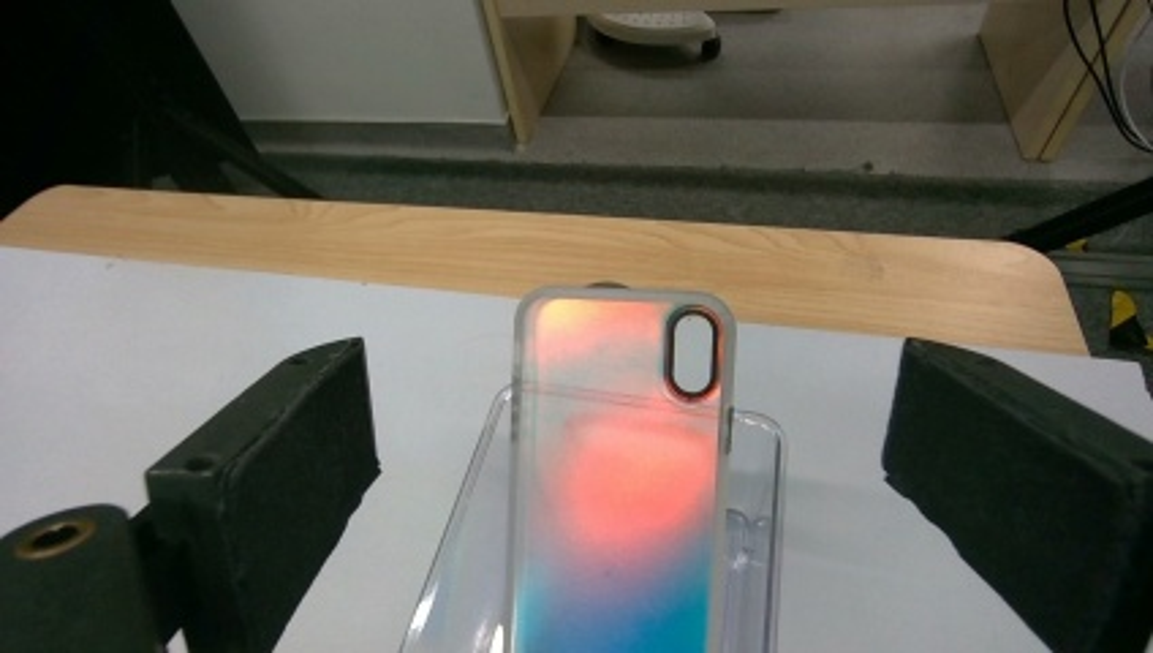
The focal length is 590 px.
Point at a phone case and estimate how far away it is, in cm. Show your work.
Location: (621, 371)
Opposite edges: (516, 468), (725, 476)
Size in the image = √((725 − 516)² + (476 − 468)²) = 209 px
Actual size ≈ 7.0 cm
Depth = focal length × actual size ÷ size in the image = 590 × 7.0 ÷ 209 = 19.8 cm
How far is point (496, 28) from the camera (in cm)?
130.0
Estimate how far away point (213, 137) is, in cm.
132.9
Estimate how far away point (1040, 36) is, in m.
1.251
